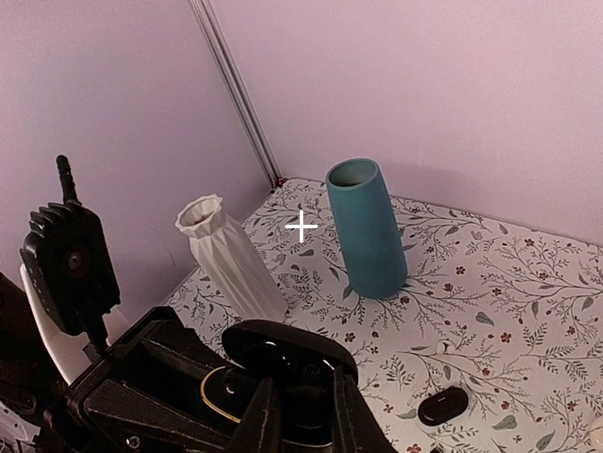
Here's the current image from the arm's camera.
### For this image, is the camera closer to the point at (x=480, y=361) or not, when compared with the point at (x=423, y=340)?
yep

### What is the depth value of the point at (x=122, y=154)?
about 57.2 centimetres

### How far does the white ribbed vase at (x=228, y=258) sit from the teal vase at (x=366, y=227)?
about 18.5 centimetres

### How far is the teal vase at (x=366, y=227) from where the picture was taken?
about 41.1 centimetres

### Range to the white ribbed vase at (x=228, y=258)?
about 41.3 centimetres

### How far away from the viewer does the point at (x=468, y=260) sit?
about 49.4 centimetres

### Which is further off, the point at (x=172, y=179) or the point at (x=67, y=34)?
the point at (x=172, y=179)

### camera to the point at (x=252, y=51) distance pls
about 63.3 centimetres

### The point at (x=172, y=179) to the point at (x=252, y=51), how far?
about 33.6 centimetres

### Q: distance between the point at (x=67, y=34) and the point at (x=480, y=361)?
about 86.8 centimetres

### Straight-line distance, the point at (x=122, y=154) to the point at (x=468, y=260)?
about 68.2 centimetres

